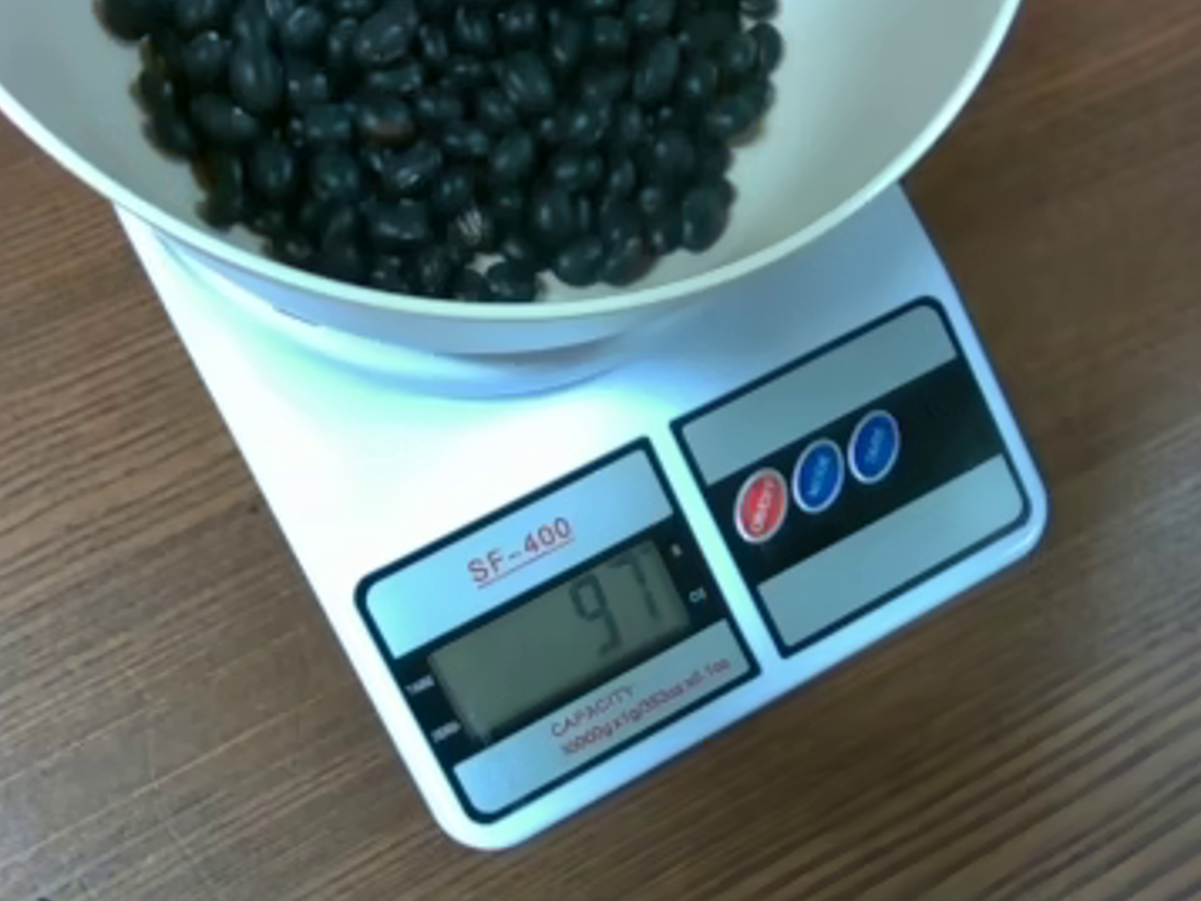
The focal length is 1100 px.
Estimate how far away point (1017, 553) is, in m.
0.244
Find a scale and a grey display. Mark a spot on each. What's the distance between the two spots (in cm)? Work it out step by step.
Scale: at (613, 553), depth ≈ 22.5 cm
Grey display: at (600, 623), depth ≈ 22.5 cm
Offset in the image plane ≈ 1.5 cm
Depth offset = 22.5 - 22.5 = 0.0 cm
Distance = sqrt(offset in the image plane^2 + depth offset^2) = sqrt(1.5^2 + 0.0^2) = 1.5 cm
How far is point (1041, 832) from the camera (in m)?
0.256
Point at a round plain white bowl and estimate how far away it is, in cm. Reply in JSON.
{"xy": [889, 42], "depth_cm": 18.2}
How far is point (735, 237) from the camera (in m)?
0.199
